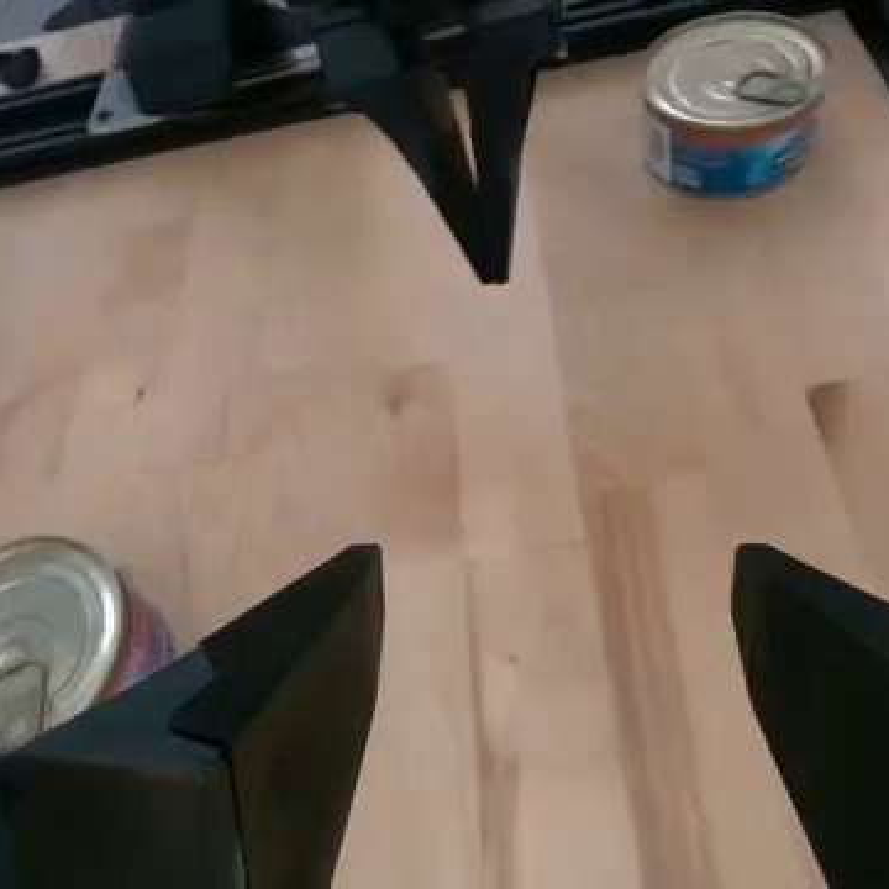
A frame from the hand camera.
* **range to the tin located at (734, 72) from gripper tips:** 0.339 meters.
